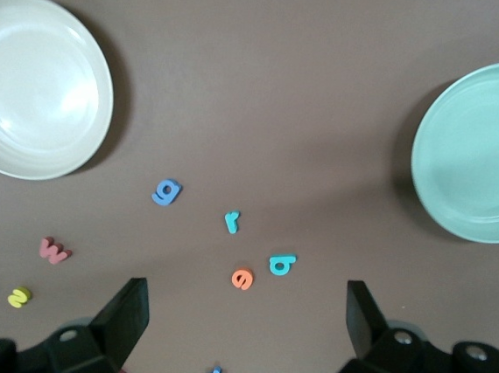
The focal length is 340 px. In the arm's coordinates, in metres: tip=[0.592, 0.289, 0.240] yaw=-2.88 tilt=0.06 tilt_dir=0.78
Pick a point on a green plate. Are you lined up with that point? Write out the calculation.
Green plate: at (488, 152)
Going straight down, the gripper lands at: (272, 185)
Offset right in the picture ≈ 0.246 m
Offset up in the picture ≈ 0.038 m
Picture right, in the arm's axes = (cos(yaw), sin(yaw)) = (cos(-2.88), sin(-2.88)) = (-0.966, -0.259)
Picture up, in the arm's axes = (-sin(yaw), cos(yaw)) = (0.259, -0.966)
Move = offset right × picture right + offset up × picture up = 0.246 × (-0.966, -0.259) + 0.038 × (0.259, -0.966) = (-0.228, -0.100) m
Target = tip + move = (0.592, 0.289) + (-0.228, -0.100) = (0.364, 0.189) m
Length of the move = √((-0.228)² + (-0.100)²) = 0.249 m
Lined up (within 0.02 m)? 0.249 ≥ 0.02, so no
